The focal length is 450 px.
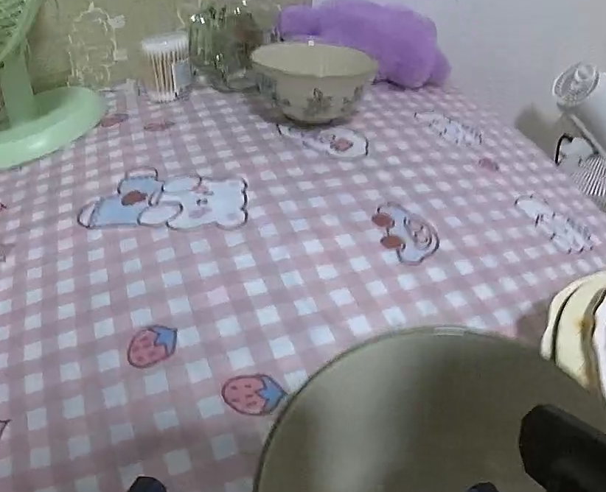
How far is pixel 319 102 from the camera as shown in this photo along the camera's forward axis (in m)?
0.41

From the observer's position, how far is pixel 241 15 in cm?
45.7

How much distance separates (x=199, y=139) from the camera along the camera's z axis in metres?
0.42

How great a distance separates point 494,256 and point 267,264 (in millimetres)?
168

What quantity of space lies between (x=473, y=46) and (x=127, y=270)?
2.143ft

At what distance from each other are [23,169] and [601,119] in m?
0.77

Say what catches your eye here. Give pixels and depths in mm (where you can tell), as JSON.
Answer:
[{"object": "glass jar", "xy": [237, 33]}, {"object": "cotton swab tub", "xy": [167, 66], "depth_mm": 469}, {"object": "purple plush", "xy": [366, 37], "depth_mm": 526}, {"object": "grey-green bowl", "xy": [418, 475], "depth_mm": 142}, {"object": "floral bowl", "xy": [315, 81], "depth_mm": 384}]

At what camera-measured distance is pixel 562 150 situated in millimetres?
662

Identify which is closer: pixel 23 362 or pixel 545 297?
pixel 23 362

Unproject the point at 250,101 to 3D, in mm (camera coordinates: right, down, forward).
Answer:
(-59, -167, 497)

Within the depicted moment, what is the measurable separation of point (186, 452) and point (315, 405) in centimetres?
9.6

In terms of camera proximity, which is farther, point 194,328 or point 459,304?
point 459,304

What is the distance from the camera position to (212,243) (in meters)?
0.31

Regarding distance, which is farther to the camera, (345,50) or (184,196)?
(345,50)

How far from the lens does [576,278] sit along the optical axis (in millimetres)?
315

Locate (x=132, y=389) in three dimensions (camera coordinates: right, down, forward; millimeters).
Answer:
(-91, 72, 219)

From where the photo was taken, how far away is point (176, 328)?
25.2 cm

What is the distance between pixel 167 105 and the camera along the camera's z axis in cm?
48.7
